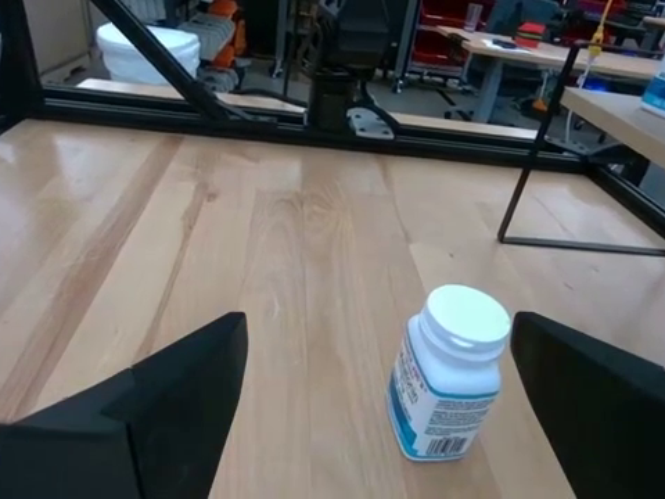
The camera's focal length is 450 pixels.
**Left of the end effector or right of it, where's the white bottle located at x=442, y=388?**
The white bottle located at x=442, y=388? right.

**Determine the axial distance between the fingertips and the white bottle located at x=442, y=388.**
Looks like 6.8 cm.

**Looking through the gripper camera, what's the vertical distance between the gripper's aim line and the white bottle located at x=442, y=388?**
I'd say 7.1 cm down.

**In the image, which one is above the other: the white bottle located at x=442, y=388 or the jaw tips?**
The jaw tips appear above the white bottle located at x=442, y=388 in the image.

